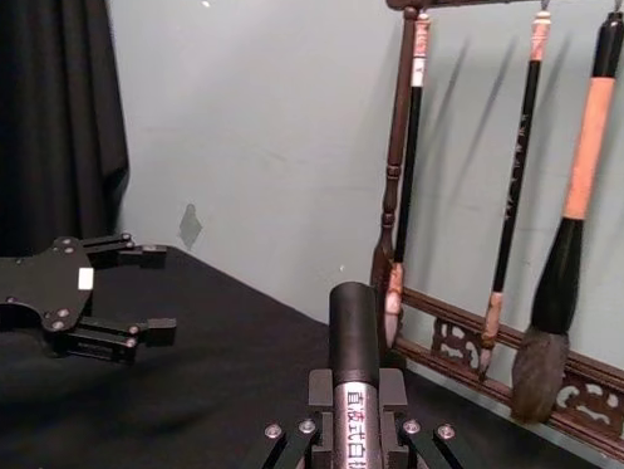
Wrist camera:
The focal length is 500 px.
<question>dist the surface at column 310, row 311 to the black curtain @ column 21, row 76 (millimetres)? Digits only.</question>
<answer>644</answer>
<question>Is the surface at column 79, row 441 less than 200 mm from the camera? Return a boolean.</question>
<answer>false</answer>
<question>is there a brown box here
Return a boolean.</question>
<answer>false</answer>
